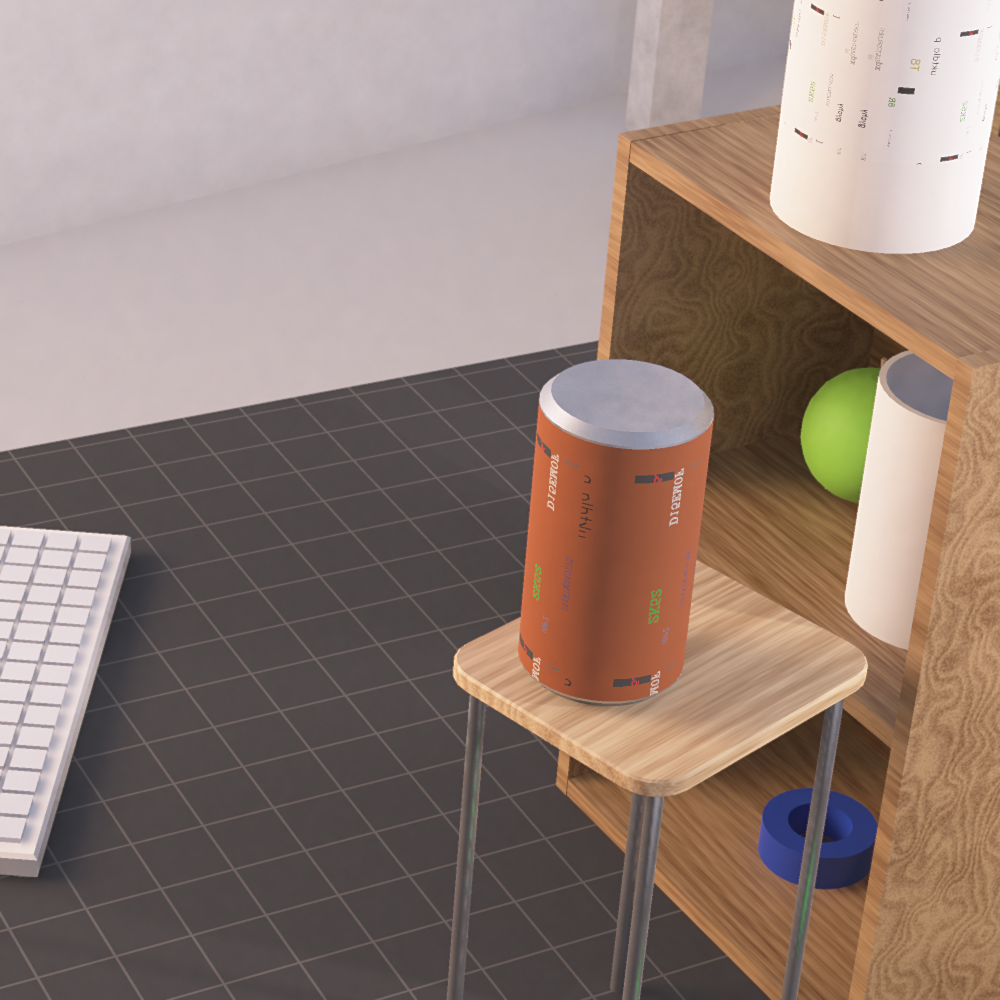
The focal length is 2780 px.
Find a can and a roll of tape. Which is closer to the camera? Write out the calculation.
Can: at (613, 530), depth ~ 103.8 cm
Roll of tape: at (835, 856), depth ~ 134.5 cm
Comparison: 103.8 < 134.5
Closer: can
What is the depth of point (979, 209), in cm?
120.3
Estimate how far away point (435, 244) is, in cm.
421.8
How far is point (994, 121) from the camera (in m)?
4.731
